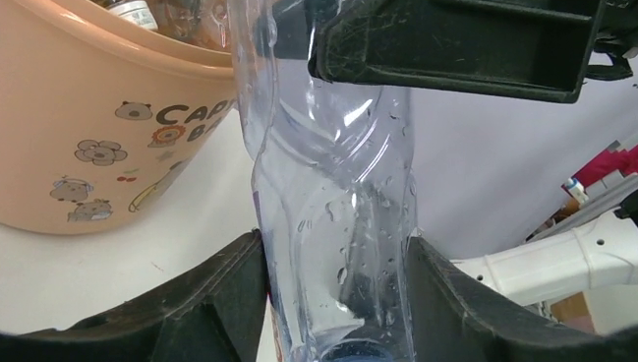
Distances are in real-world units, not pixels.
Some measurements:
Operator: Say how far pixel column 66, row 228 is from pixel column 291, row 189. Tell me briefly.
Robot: Somewhere around 13.1 inches.
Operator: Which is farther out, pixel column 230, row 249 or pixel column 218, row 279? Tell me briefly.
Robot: That would be pixel column 230, row 249.
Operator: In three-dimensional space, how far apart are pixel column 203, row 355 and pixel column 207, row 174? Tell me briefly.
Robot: Just about 18.6 inches.
